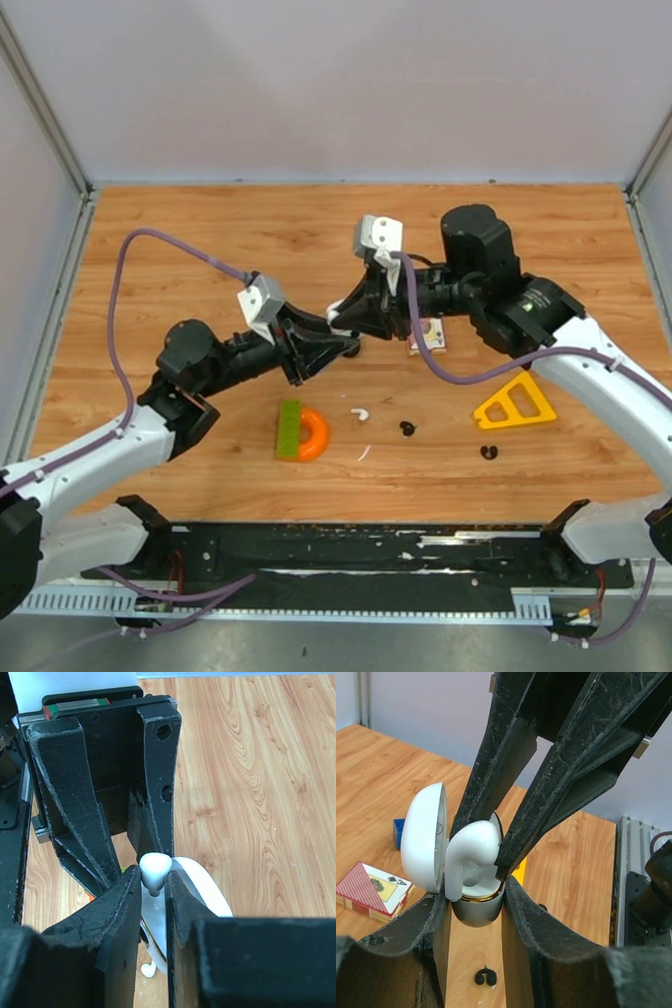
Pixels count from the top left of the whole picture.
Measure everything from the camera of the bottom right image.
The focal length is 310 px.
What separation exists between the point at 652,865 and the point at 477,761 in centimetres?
43.1

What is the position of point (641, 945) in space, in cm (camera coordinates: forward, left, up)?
(47.4, -20.4, -15.9)

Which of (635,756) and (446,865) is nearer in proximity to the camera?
(446,865)

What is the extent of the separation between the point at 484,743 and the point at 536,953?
65 mm

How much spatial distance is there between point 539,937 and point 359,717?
91.3 centimetres

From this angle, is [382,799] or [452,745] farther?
[452,745]

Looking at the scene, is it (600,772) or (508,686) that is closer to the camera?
(508,686)

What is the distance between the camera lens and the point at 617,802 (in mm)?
762

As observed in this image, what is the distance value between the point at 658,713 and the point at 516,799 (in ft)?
1.935

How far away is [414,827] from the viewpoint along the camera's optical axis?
109mm

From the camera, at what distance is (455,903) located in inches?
4.55

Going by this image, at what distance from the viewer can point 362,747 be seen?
70.8cm

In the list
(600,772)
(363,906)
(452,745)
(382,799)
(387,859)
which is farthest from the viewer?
(452,745)

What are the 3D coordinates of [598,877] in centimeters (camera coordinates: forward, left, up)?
(57.7, -17.1, -6.9)

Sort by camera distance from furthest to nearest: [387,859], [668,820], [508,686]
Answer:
1. [668,820]
2. [387,859]
3. [508,686]

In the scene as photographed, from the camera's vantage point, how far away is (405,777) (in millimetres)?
663

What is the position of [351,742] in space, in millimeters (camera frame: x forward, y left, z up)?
(715, 365, 235)

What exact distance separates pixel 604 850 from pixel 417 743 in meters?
0.554

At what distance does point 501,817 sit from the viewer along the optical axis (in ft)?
2.096

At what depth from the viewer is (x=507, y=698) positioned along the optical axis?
9.5 centimetres

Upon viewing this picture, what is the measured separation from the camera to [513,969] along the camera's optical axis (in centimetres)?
9.5

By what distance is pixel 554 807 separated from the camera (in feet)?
0.337

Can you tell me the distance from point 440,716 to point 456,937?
1.900 feet
